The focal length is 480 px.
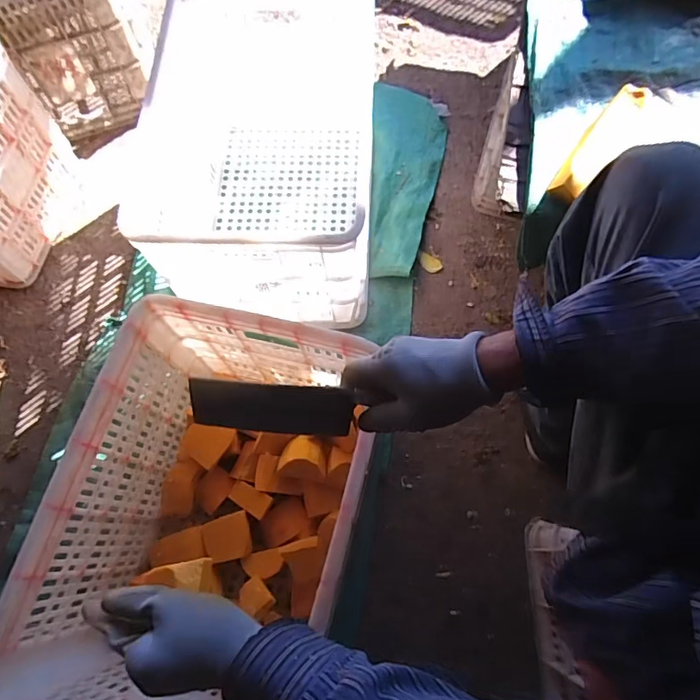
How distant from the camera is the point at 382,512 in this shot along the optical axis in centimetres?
80.9

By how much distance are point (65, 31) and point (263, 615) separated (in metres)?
1.123

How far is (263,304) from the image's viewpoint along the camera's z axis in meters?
0.892

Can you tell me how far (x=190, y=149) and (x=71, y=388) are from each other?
51.8 cm

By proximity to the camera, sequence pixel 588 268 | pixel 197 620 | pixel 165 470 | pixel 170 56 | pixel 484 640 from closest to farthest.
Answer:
pixel 197 620, pixel 588 268, pixel 484 640, pixel 165 470, pixel 170 56

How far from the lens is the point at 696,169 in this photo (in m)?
0.449

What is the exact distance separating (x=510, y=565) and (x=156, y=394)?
25.02 inches

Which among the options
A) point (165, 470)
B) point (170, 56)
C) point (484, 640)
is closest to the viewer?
point (484, 640)

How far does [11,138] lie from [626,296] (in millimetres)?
1070

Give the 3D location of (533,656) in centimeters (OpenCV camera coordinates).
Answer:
(28.5, 47.7, 70.7)

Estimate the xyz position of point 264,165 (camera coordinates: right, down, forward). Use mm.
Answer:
(-186, -397, 1103)

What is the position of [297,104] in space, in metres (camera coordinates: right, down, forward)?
(-0.110, -0.522, 1.094)

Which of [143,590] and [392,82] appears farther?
[392,82]

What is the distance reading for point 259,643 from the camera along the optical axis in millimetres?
340

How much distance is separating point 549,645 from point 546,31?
0.947 metres

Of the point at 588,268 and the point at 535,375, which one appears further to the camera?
the point at 588,268

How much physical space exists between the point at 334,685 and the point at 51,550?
1.443ft

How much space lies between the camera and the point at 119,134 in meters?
1.201

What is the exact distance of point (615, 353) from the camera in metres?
0.347

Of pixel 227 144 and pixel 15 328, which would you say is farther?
pixel 227 144

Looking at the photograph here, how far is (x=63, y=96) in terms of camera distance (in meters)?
1.098

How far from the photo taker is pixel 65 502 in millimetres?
592

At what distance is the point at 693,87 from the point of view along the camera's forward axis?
2.419 ft
